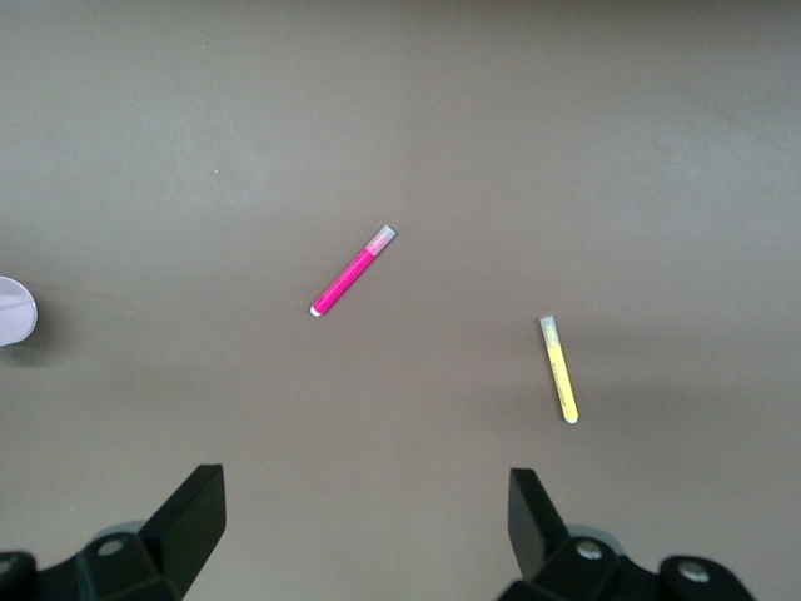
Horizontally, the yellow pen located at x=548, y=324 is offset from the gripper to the right.
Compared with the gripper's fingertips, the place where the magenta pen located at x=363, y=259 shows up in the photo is higher.
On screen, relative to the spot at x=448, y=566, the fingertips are higher.
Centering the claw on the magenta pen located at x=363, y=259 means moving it 3.1cm left and 6.3cm up.
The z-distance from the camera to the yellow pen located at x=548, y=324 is 56.3cm.
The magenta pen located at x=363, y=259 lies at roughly 55.3cm from the camera.
